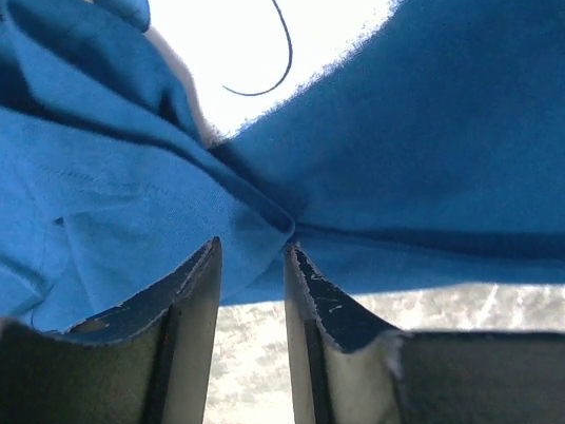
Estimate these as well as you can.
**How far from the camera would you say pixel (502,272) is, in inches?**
around 6 inches

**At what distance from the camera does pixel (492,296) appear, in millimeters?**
around 184 millimeters

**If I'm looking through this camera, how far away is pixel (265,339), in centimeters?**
around 23 centimeters

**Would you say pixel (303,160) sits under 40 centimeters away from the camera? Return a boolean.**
true

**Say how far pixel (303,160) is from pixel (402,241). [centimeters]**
around 5 centimeters

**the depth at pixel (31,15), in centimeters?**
around 12 centimeters

